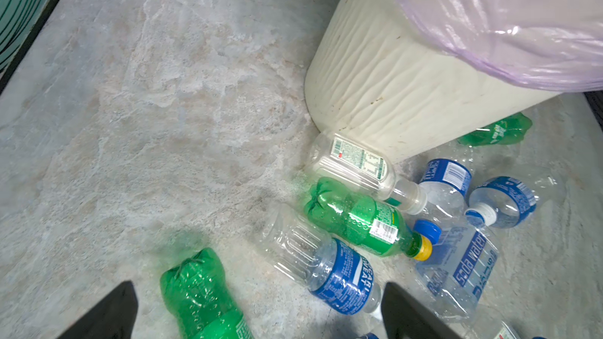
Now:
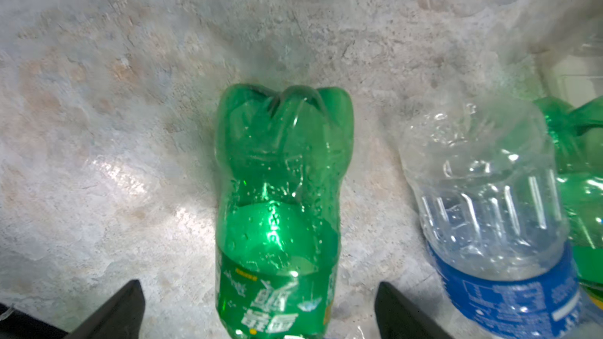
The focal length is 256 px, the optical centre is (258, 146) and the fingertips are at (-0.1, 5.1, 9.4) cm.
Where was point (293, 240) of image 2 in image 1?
[210, 325]
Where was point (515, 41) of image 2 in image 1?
[288, 170]
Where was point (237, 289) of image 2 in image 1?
out of view
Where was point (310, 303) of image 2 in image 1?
out of view
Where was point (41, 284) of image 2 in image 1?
out of view
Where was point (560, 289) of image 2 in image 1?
[345, 269]
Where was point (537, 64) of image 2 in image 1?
[305, 172]
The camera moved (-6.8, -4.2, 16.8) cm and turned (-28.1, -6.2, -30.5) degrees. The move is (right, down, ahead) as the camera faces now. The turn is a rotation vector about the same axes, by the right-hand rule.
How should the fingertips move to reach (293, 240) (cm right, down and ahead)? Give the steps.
In image 1: (210, 325)
Lens distortion: small, but non-square pixels can throw off triangulation
Depth ≈ 10.0 cm
Right of the camera ≈ 1.3 cm
Down from the camera ≈ 3.4 cm
Offset = (right, down, depth) − fingertips = (1.3, 3.4, 10.0) − (-0.1, 5.1, 9.4) = (1.4, -1.7, 0.6) cm
Between the fingers? maybe
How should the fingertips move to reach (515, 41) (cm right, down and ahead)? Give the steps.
In image 1: (288, 170)
Lens distortion: small
With the camera's turn undone = (288, 170) rotated by (28.1, 6.2, 30.5) degrees = (336, 66)
Parallax in x = 336 − 515 = -179 px
Pixels from centre = 336 − 258 = 78 px
Depth = (focal length × move right − pixels from centre × move ahead) ÷ parallax = (256 × (-6.8) − 78 × 16.8) ÷ (-179) = (-1740.8 − 1310.4) ÷ (-179) = -3051.2 ÷ (-179) = 17.0 cm
Right of the camera ≈ 17.1 cm
Down from the camera ≈ -6.6 cm
Offset = (right, down, depth) − fingertips = (17.1, -6.6, 17.0) − (-0.1, 5.1, 9.4) = (17.2, -11.7, 7.6) cm
Between the fingers? no
